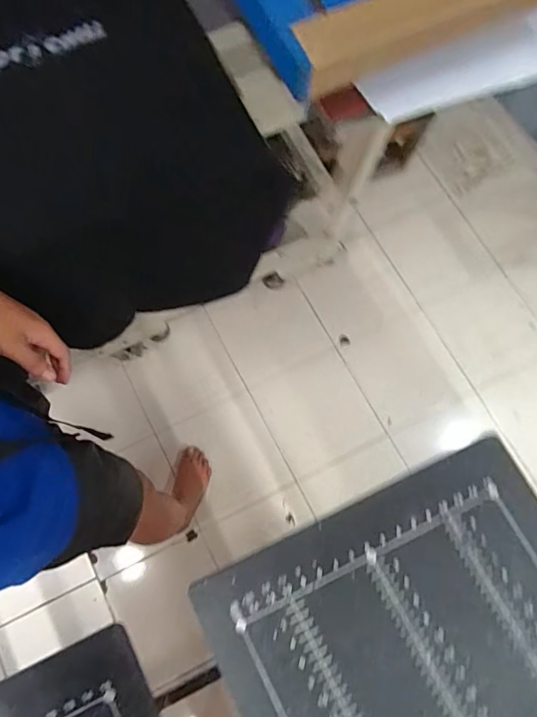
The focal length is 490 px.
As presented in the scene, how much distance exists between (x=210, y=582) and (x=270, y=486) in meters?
0.939

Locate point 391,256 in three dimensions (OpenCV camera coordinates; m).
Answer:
(0.402, -0.335, 1.730)

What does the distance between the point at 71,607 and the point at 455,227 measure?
174.3 cm

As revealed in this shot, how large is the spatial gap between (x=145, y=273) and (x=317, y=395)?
941 mm

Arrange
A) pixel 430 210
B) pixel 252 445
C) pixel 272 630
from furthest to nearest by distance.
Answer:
pixel 430 210
pixel 252 445
pixel 272 630

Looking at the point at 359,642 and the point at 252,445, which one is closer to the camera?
the point at 359,642

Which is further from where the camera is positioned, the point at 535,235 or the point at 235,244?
the point at 535,235

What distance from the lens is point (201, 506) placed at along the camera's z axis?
4.516ft

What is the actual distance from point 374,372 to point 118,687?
1.264 m

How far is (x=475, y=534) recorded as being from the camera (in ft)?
1.823

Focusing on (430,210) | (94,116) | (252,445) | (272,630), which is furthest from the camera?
(430,210)

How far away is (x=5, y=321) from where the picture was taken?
0.464 metres

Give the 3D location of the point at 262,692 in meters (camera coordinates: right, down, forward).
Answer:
(-0.007, 0.344, 0.477)

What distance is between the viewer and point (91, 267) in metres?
0.707

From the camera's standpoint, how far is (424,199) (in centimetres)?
183.2

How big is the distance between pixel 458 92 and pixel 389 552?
1.808 feet

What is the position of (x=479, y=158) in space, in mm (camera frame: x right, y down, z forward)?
(750, -715, 1934)

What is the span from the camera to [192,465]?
137.6 cm

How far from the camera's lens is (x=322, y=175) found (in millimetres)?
1517

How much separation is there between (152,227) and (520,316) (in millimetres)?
1435

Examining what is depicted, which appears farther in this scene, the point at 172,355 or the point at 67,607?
the point at 172,355

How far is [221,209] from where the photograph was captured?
2.249ft

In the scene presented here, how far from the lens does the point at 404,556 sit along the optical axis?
54.0cm
